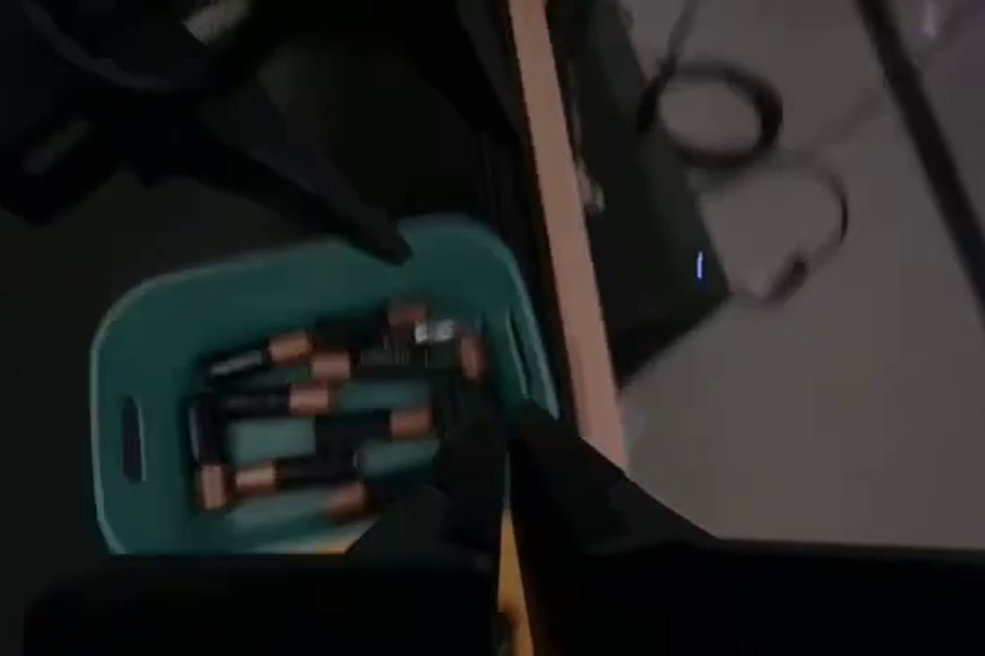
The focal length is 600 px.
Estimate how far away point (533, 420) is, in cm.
9.8
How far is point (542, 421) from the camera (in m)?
0.10
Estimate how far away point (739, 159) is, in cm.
120.0
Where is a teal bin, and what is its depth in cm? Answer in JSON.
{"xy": [207, 308], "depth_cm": 23.5}
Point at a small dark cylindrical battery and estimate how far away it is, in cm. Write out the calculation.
Location: (296, 399)
Edges: (216, 403), (332, 399)
Apparent size = √((332 − 216)² + (403 − 399)²) = 116 px
Physical size ≈ 5.1 cm
Distance = focal length × physical size / apparent size = 600 × 5.1 / 116 = 26.4 cm
